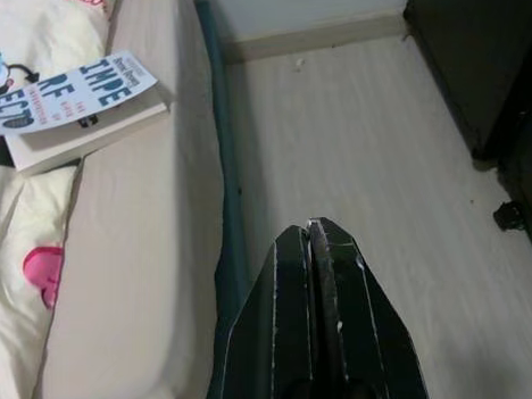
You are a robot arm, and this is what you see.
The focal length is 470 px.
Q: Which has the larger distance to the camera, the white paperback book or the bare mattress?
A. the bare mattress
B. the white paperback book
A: B
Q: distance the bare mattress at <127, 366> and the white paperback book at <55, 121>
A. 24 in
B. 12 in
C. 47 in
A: B
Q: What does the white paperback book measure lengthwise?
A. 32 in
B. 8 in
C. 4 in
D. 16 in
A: B
